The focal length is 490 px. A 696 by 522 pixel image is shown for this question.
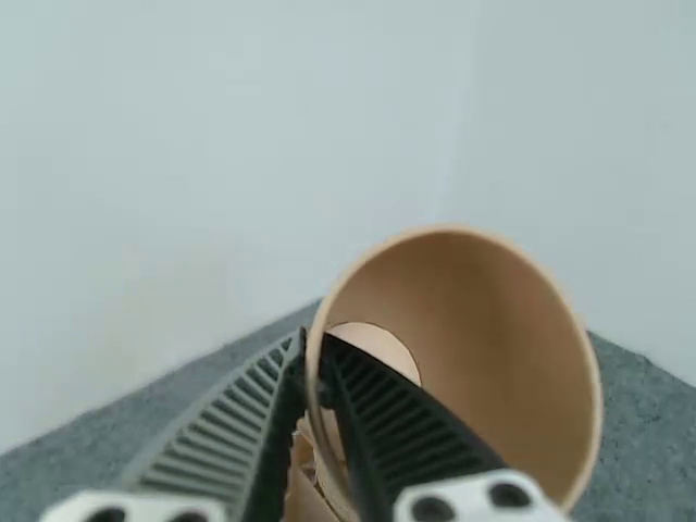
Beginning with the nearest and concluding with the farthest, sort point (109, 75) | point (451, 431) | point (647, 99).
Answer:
point (451, 431) → point (109, 75) → point (647, 99)

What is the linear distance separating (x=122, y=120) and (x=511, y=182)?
17.37 inches

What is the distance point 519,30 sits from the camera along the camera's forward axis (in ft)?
1.769

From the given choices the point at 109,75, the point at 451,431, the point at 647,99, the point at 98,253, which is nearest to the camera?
the point at 451,431

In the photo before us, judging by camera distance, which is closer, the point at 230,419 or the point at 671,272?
the point at 230,419

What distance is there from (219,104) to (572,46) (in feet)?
1.196

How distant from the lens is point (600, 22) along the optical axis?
1.577ft

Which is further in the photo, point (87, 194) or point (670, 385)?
point (670, 385)

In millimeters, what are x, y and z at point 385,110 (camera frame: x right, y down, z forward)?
(43, -164, 534)

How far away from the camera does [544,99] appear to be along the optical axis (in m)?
0.544

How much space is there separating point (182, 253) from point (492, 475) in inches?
15.72

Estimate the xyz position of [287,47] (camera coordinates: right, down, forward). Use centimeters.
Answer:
(-4.9, -18.1, 41.7)

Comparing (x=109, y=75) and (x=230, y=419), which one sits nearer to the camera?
(x=230, y=419)

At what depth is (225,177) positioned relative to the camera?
1.421 ft

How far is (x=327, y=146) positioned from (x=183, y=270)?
0.614 ft

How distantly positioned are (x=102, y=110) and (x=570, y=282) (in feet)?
1.703

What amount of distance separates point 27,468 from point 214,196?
264 mm

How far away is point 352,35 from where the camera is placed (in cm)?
45.7

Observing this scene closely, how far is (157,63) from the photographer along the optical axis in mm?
351

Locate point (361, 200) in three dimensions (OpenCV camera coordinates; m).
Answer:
(0.019, -0.071, 0.573)

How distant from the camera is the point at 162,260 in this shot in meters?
0.427

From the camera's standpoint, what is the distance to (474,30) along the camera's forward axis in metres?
0.575

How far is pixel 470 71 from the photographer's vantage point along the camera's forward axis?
0.595m
